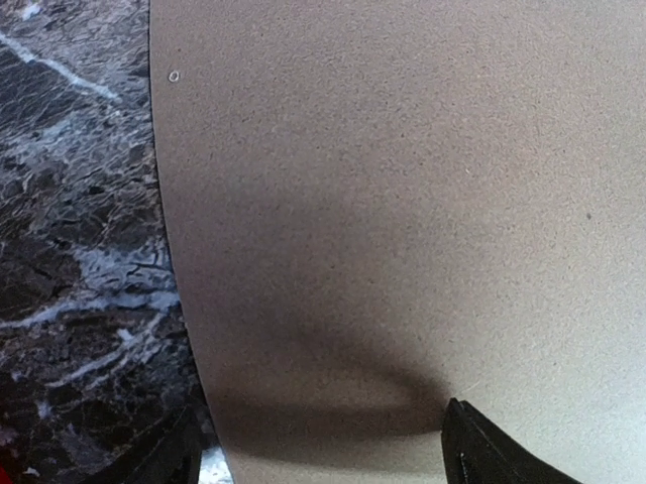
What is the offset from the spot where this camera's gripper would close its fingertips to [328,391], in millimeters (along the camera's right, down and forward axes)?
(2, -4, 16)

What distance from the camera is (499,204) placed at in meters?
0.119

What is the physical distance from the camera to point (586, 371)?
4.38 inches

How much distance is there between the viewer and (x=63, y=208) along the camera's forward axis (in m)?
0.090

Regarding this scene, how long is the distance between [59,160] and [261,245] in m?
0.075

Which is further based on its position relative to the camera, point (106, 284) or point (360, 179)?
point (360, 179)

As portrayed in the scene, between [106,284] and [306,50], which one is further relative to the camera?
[306,50]

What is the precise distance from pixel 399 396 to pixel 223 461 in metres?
0.067

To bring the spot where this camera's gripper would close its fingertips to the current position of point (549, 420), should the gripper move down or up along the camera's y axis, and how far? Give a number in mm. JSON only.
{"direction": "down", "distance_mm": 23}

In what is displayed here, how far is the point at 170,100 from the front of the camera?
0.111m

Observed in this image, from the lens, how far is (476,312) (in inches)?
4.51

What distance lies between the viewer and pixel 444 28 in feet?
0.411

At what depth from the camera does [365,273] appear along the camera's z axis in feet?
0.374

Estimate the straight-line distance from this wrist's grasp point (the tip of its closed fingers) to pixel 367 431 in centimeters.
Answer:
2.5

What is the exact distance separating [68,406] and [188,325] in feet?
0.167

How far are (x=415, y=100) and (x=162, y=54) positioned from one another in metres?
0.100

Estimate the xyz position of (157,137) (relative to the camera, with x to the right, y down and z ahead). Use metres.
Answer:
(-0.055, -0.037, 0.109)

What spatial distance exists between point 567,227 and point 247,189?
128 mm

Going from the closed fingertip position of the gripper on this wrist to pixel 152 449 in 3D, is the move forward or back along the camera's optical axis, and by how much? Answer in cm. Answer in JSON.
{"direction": "back", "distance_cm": 2.7}

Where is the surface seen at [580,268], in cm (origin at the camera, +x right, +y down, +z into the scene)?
(11.2, 1.1, 11.6)

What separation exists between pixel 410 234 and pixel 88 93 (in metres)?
0.125

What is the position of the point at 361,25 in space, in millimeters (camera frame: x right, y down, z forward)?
(20, -90, 123)

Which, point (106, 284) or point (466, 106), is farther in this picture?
point (466, 106)

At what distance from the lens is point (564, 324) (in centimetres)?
11.4

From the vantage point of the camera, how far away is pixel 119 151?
0.101 m
